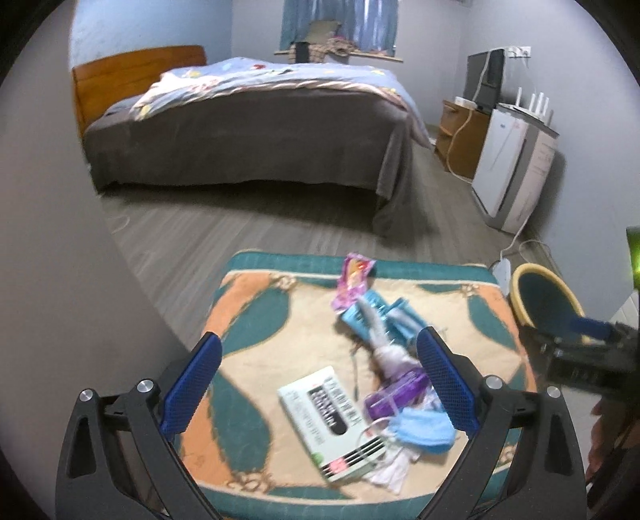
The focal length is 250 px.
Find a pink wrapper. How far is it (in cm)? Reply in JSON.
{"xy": [353, 279], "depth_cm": 37.2}
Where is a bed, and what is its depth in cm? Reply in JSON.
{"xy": [248, 131], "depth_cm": 78.8}
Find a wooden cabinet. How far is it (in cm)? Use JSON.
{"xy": [459, 136], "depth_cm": 126.1}
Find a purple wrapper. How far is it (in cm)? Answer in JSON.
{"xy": [396, 394], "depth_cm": 24.0}
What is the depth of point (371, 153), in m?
0.731
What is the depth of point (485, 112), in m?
1.119
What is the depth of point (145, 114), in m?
0.772
